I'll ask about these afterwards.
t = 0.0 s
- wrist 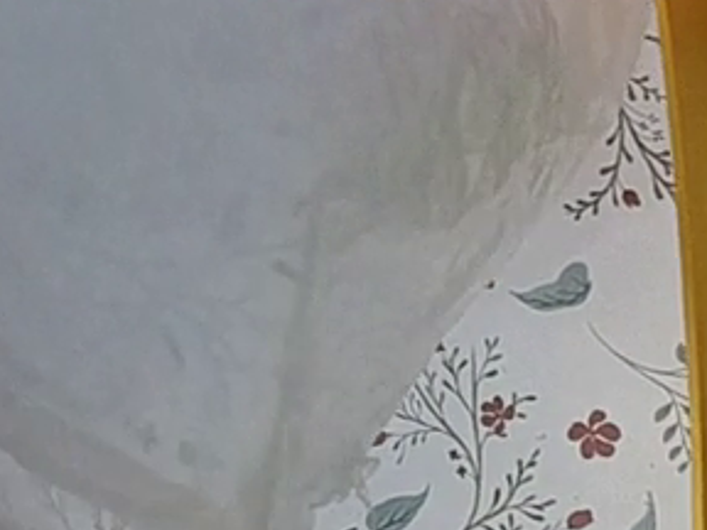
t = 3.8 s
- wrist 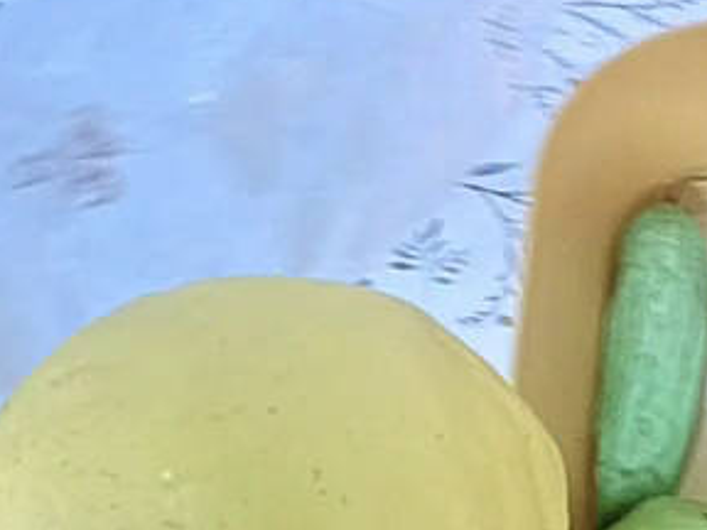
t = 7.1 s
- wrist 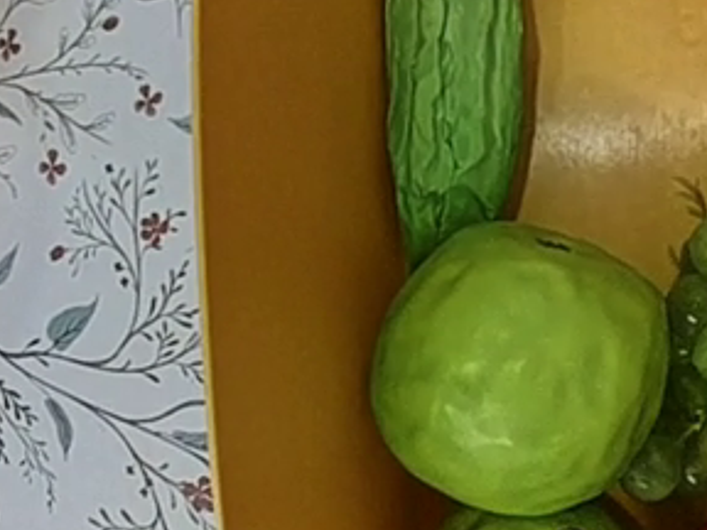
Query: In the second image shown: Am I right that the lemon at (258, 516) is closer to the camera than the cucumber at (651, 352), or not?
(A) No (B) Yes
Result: B
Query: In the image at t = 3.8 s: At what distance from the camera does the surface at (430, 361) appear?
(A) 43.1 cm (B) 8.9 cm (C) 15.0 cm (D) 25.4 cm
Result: B
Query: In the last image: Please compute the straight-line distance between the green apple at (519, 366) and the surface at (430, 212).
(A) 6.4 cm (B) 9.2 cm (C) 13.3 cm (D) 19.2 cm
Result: A
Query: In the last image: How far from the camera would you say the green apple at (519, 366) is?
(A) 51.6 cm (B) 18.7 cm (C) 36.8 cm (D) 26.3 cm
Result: B
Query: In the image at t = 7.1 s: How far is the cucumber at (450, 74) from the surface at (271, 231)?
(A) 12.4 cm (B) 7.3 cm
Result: B
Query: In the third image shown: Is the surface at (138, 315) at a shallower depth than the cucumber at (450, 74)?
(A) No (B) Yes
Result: A
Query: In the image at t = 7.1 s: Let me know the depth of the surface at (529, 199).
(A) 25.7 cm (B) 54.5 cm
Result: A
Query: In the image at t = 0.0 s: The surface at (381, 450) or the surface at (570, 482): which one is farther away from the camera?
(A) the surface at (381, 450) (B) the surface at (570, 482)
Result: A
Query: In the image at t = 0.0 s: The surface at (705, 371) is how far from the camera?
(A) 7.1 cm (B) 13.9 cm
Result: B
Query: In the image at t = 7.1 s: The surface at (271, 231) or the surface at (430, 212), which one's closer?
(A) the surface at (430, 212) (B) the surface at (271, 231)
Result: B
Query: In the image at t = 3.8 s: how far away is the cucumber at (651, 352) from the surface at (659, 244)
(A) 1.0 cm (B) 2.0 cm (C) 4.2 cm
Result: C
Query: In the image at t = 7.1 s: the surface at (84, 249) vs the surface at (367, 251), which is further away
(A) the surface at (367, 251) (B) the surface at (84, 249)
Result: B
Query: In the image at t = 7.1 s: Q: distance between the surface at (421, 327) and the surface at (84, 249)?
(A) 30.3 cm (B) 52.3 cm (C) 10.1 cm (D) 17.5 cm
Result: D
